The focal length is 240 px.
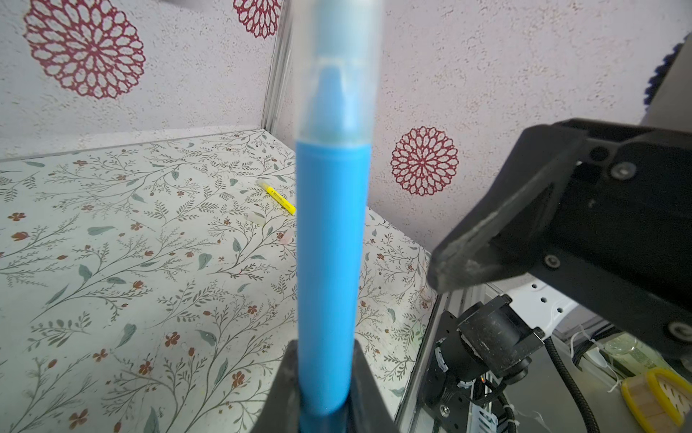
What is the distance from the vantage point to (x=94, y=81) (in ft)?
1.575

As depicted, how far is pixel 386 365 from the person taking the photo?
0.379 m

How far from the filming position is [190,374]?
0.289 meters

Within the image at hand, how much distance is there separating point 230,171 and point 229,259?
0.859 feet

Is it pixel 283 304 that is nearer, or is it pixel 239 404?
pixel 239 404

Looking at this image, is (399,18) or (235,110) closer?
(399,18)

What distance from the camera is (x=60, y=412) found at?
232 mm

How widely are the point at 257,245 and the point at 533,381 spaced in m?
0.565

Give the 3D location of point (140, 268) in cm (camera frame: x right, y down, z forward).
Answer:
(-27.2, 7.5, 35.8)

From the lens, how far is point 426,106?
59.3cm

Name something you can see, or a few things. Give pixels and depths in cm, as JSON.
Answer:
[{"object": "translucent cap", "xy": [337, 75], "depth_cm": 3.8}, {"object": "yellow pen", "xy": [278, 197], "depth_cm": 57.7}]

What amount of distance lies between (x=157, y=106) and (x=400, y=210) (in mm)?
683

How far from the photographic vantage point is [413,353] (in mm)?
411

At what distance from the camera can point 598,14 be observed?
39.7 cm

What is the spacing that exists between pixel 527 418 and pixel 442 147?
507 millimetres

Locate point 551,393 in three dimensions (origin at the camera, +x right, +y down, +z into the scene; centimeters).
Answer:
(41.2, 30.5, 44.0)

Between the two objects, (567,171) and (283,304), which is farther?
(283,304)

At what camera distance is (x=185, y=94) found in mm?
627
